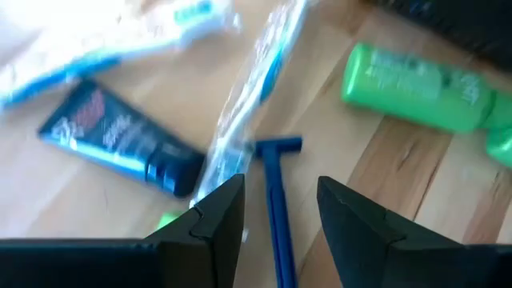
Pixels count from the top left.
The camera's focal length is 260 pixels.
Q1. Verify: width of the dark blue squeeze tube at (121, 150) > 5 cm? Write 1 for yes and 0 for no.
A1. 0

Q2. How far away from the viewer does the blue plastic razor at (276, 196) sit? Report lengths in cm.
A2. The blue plastic razor at (276, 196) sits about 14 cm away.

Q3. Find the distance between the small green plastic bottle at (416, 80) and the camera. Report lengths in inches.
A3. Roughly 6 in from the viewpoint.

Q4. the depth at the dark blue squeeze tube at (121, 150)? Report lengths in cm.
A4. 14 cm from the camera.

